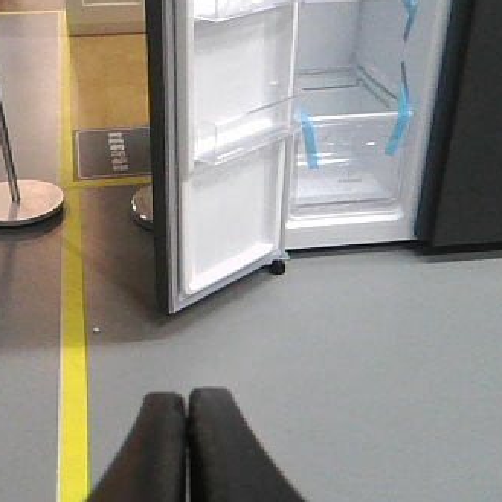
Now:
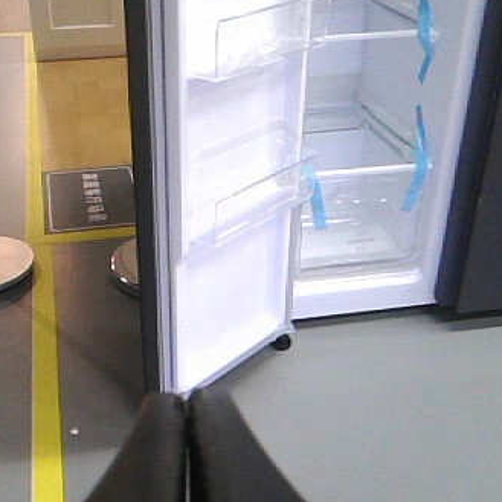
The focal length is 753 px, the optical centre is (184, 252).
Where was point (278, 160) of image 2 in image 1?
[273, 97]
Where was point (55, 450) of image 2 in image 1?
[80, 342]
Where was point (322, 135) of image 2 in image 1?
[319, 91]
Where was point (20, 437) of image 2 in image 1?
[51, 332]
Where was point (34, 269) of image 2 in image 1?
[64, 207]
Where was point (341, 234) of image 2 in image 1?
[331, 174]
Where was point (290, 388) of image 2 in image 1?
[281, 301]
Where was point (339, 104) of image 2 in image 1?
[337, 65]
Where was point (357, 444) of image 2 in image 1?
[335, 343]
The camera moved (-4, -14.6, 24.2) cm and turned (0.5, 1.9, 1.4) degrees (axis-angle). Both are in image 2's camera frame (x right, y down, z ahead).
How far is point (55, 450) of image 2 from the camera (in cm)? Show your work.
Same point in image 1: (80, 342)
Lens distortion: small
With the camera's turn undone = (80, 342) rotated by (-0.5, -1.9, -1.4) degrees = (57, 352)
Disparity in y = 352 − 450 = -98 px
Pixels from centre = 352 − 252 = 100 px
Depth = (focal length × move down − pixels from centre × move ahead) ÷ disparity = (753 × (-14.6) − 100 × 24.2) ÷ (-98) = (-10993.8 − 2420) ÷ (-98) = -13413.8 ÷ (-98) = 136.9 cm
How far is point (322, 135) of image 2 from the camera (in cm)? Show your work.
Same point in image 1: (319, 91)
Lens distortion: small
With the camera's turn undone = (319, 91) rotated by (-0.5, -1.9, -1.4) degrees = (289, 96)
Disparity in y = 96 − 135 = -39 px
Pixels from centre = 96 − 252 = -156 px
Depth = (focal length × move down − pixels from centre × move ahead) ÷ disparity = (753 × (-14.6) − (-156) × 24.2) ÷ (-39) = (-10993.8 − (-3775.2)) ÷ (-39) = -7218.6 ÷ (-39) = 185.1 cm
